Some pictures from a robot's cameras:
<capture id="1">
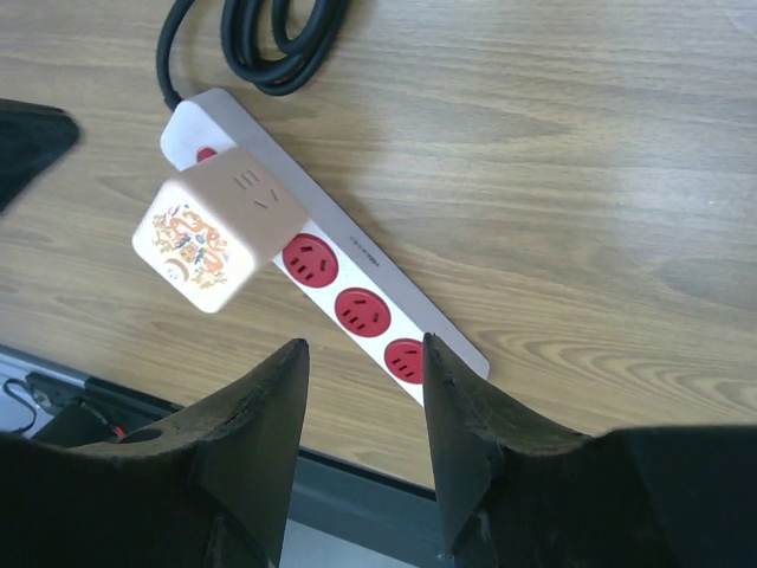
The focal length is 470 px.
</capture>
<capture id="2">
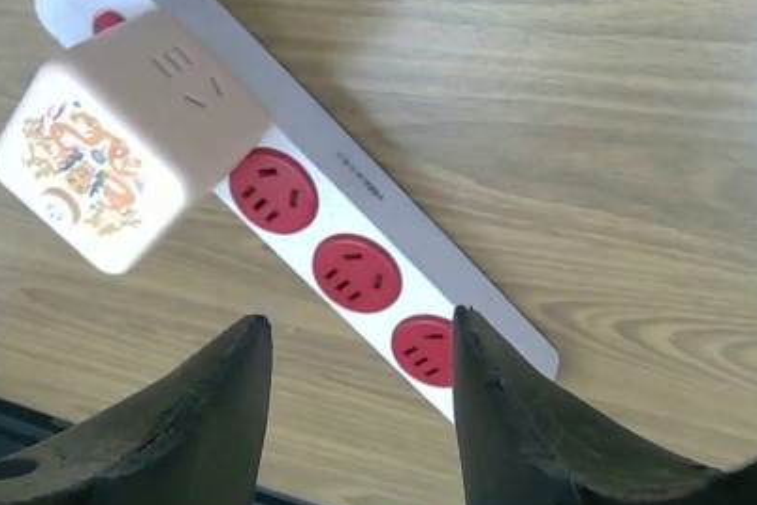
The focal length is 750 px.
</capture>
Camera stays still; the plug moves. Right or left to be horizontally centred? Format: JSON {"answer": "right"}
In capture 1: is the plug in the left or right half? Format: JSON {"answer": "left"}
